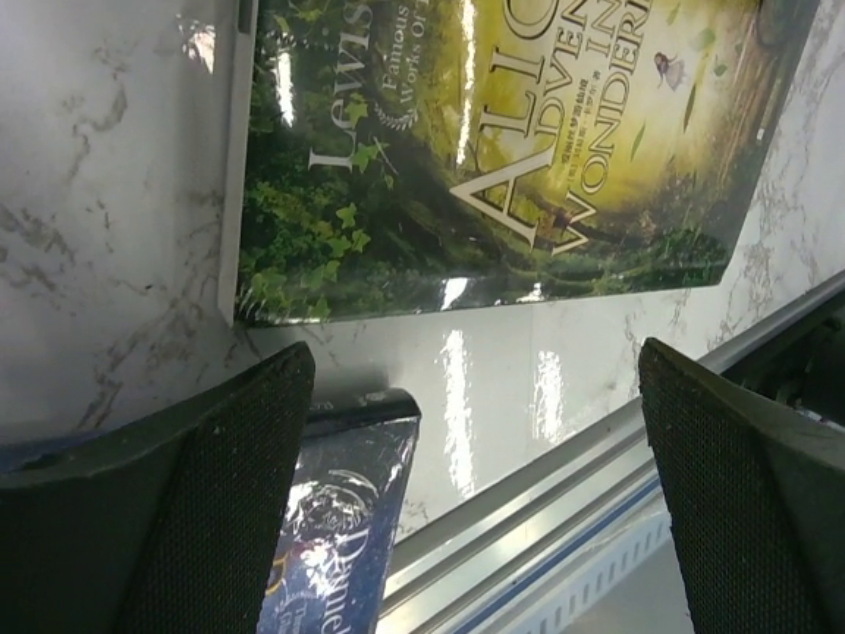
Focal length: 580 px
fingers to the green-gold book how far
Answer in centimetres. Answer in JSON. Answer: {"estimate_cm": 6.2}
